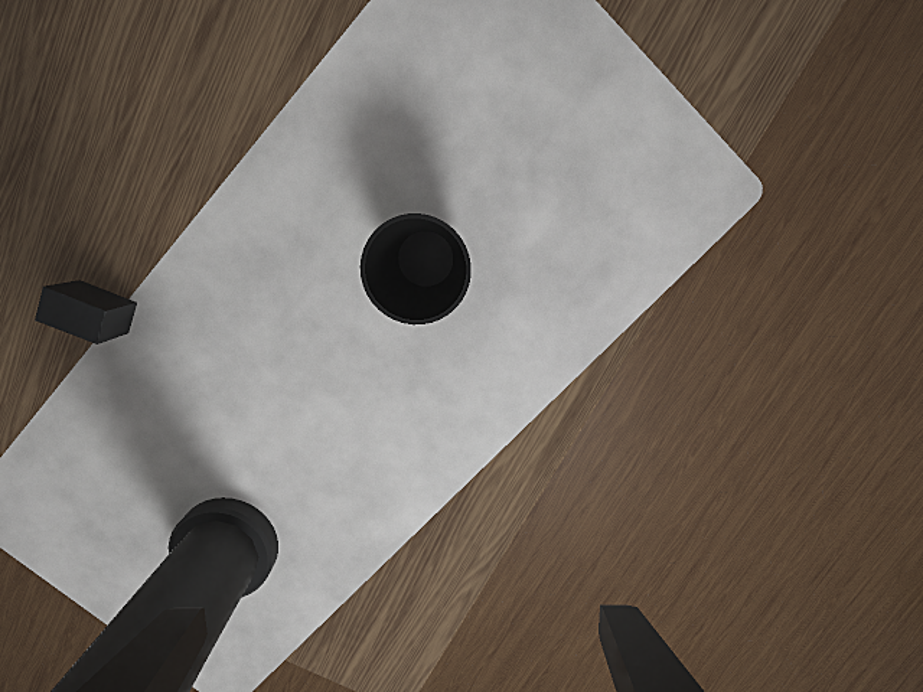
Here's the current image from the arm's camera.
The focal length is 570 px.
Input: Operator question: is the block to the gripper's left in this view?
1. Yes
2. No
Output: 1
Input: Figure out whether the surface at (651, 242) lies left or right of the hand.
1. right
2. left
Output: 1
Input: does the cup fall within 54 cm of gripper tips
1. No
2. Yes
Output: 2
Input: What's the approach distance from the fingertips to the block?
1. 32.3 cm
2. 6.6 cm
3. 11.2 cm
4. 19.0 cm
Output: 1
